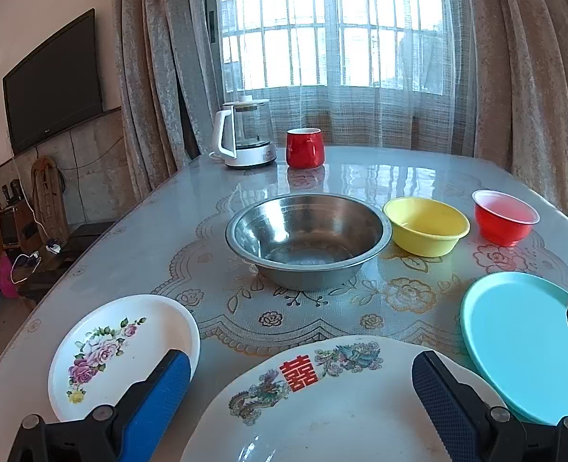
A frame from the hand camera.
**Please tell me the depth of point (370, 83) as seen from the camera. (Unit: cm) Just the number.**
101.6

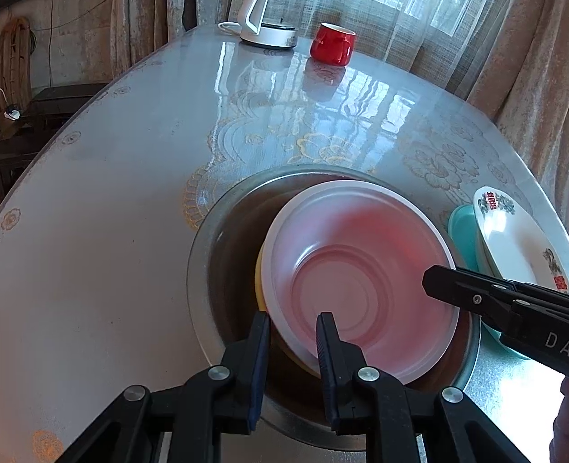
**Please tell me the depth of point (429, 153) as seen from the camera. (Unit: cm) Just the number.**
37.4

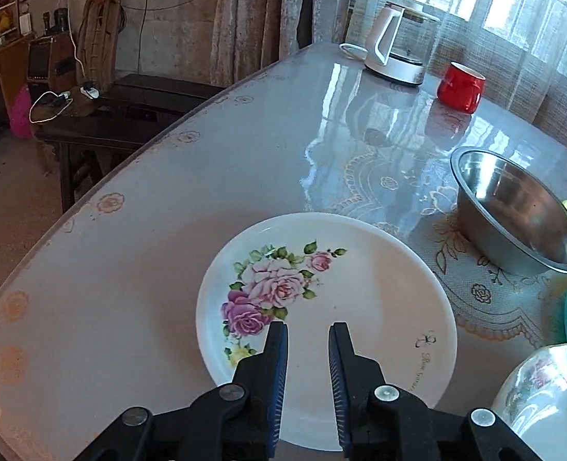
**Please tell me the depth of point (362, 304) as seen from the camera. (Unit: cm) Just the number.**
20.3

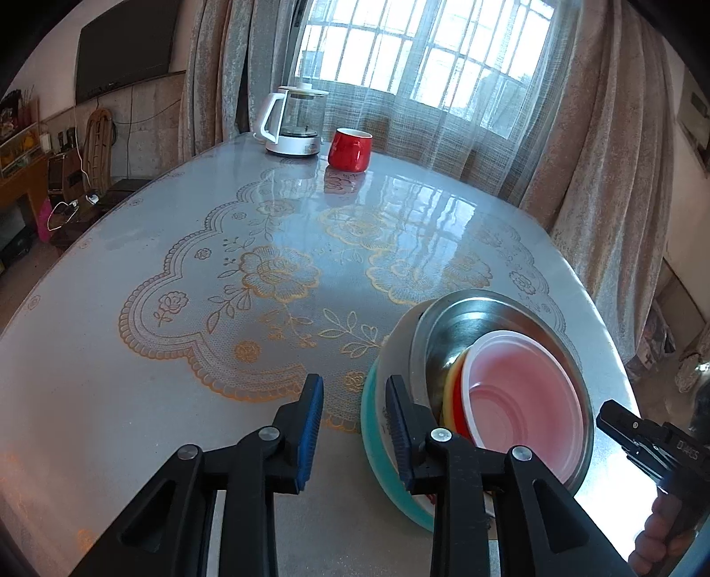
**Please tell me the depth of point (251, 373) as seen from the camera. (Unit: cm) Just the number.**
20.0

